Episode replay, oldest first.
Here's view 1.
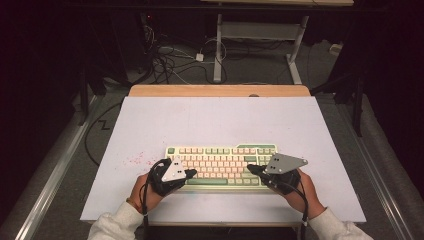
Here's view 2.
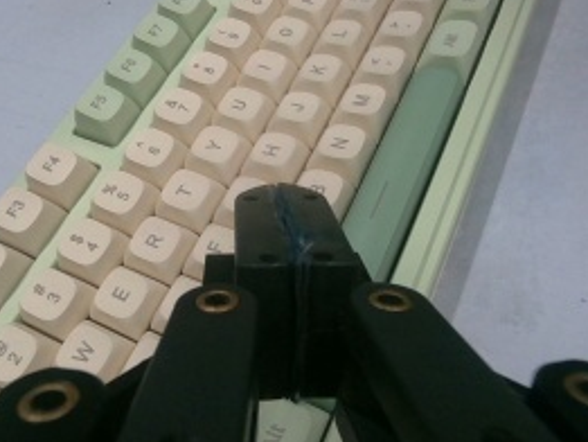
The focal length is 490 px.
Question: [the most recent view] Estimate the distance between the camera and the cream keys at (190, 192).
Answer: 6 in

